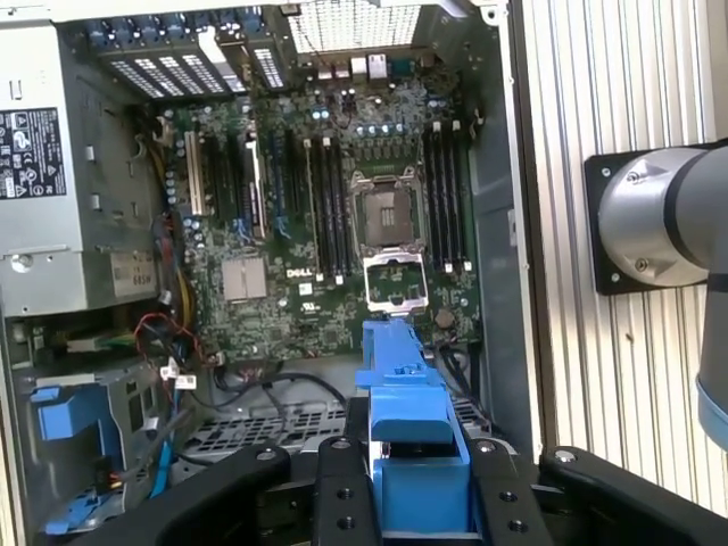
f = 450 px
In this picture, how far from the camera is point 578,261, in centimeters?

About 52.4 centimeters.

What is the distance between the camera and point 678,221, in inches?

16.3 inches or so.

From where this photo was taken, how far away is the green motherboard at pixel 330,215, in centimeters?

Depth: 48.3 centimeters.

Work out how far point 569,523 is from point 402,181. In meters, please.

They're about 0.410 meters apart.

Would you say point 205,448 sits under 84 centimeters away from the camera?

Yep.

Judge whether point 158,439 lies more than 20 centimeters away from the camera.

Yep.

